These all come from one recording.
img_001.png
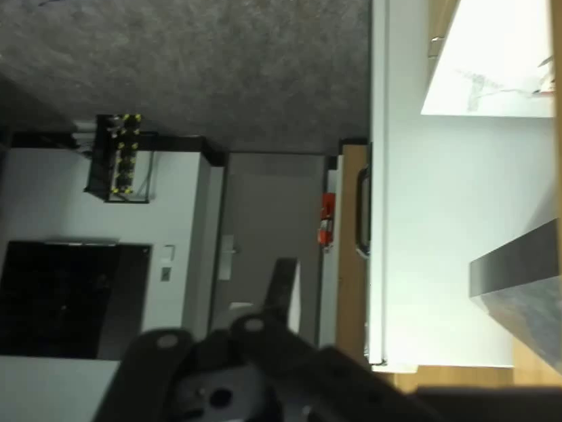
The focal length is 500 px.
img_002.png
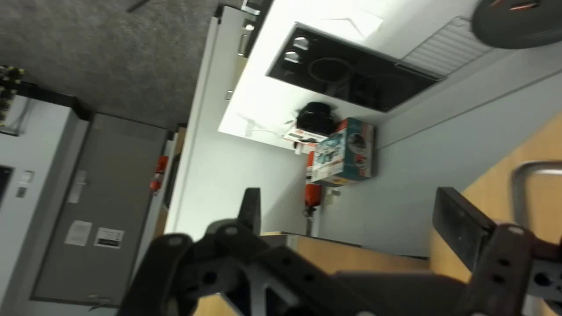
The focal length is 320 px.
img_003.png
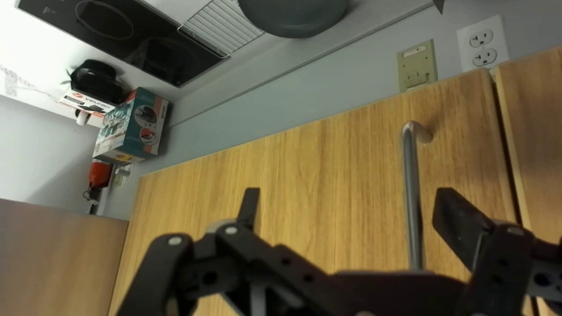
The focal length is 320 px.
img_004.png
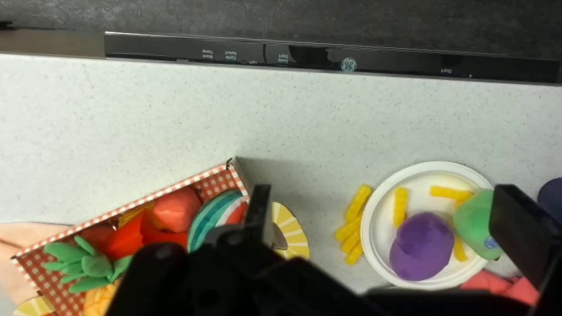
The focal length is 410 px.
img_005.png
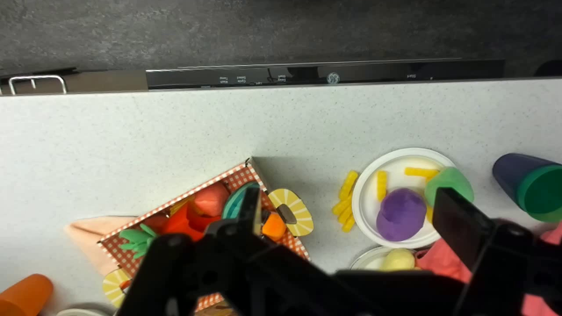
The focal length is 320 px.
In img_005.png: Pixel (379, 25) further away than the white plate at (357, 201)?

Yes.

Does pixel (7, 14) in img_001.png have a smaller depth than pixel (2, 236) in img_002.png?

Yes.

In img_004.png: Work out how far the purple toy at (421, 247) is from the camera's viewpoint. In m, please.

0.45 m.

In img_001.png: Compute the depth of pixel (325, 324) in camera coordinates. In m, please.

4.52 m.

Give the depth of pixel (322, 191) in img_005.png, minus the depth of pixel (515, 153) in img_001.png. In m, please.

-1.09 m.

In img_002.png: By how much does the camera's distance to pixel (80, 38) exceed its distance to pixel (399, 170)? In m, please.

1.59 m.

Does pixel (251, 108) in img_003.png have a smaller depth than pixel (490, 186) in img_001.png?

Yes.

